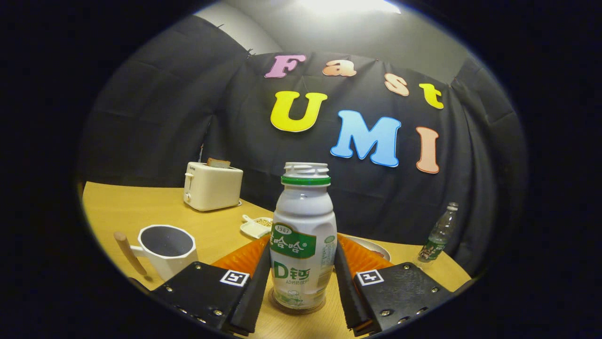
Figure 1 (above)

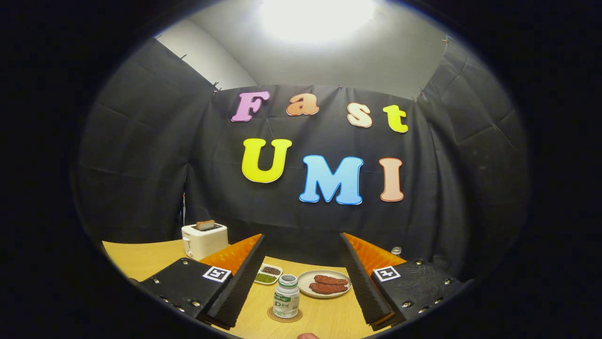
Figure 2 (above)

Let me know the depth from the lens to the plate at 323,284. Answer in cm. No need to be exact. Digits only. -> 41
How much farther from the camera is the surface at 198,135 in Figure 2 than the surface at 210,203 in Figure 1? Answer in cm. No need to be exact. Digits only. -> 52
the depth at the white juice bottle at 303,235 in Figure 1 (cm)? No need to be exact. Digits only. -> 10
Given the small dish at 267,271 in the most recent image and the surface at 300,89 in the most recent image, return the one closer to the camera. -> small dish at 267,271 in the most recent image
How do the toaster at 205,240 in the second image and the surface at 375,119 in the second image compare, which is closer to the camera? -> toaster at 205,240 in the second image
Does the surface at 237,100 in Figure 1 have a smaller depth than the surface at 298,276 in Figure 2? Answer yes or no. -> No.
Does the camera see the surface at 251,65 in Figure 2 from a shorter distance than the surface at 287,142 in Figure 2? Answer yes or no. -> No.
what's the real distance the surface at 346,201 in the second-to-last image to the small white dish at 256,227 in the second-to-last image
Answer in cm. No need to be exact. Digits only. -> 42
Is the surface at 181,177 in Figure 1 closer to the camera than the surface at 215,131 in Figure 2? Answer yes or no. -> Yes.
